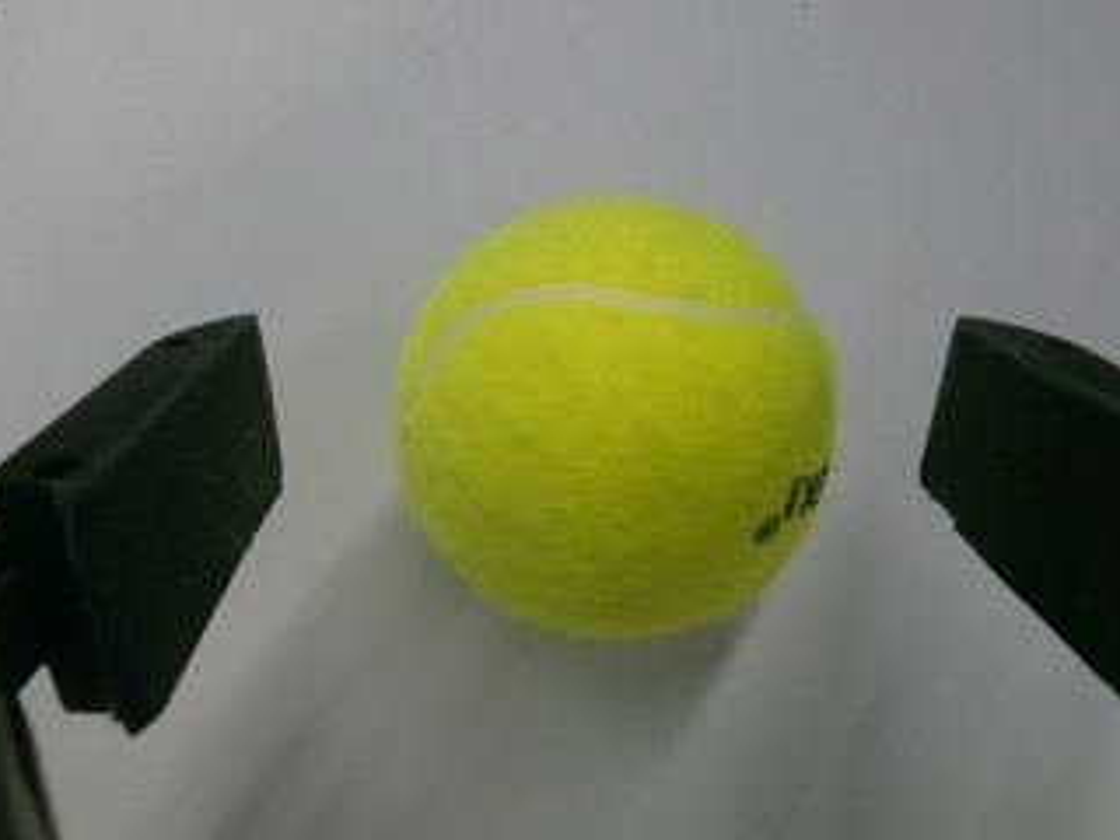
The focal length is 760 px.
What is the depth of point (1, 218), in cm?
15.7
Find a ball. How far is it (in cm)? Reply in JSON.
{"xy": [617, 414], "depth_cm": 8.7}
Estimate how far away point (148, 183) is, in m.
0.165
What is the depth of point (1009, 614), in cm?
14.8
